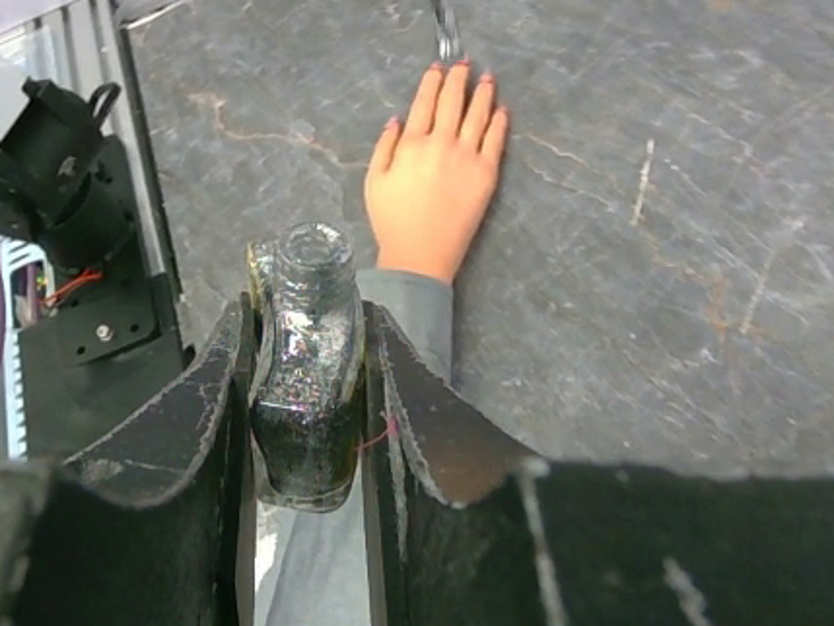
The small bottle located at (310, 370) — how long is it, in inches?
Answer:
1.7 inches
